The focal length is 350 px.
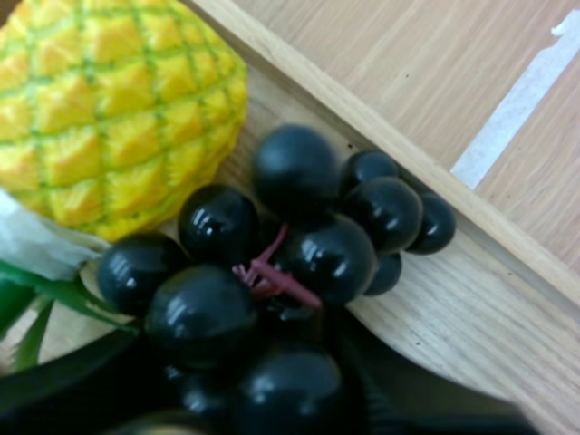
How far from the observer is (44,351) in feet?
0.419

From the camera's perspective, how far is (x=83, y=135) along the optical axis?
0.250ft

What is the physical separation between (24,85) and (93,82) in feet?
0.048

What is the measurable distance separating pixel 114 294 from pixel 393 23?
0.136 metres

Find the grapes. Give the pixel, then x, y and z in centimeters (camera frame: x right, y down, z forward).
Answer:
[326, 255], at (0.8, 0.8, 7.8)

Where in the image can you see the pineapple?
(118, 109)

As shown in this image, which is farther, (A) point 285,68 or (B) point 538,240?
(B) point 538,240

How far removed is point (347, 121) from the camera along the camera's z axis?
0.112 meters

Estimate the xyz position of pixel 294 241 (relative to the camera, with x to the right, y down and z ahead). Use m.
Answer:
(0.001, 0.005, 0.082)

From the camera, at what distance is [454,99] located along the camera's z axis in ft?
0.445

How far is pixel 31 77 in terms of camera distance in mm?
74

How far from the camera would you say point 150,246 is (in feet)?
0.279

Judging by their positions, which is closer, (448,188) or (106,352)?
(106,352)

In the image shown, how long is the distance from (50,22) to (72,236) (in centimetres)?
4.9

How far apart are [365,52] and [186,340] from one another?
0.122m

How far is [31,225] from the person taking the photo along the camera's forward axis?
0.266 ft

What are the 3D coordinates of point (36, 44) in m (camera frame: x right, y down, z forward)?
(-0.055, -0.038, 0.075)

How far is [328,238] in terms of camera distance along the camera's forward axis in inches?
3.12

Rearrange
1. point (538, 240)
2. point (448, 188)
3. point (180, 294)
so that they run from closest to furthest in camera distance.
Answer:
point (180, 294), point (448, 188), point (538, 240)
